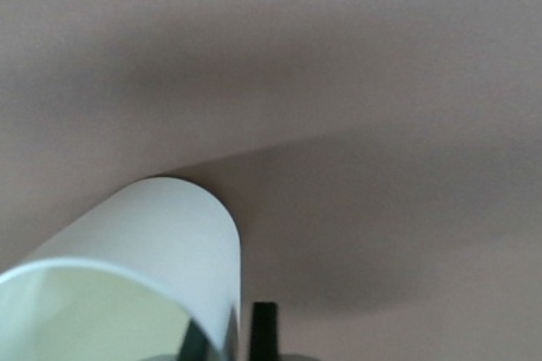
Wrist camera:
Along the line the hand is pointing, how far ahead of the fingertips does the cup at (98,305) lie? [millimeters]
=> Roughly 28mm ahead of the tips.
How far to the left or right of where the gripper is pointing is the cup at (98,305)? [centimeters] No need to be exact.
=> I'd say 5cm left.
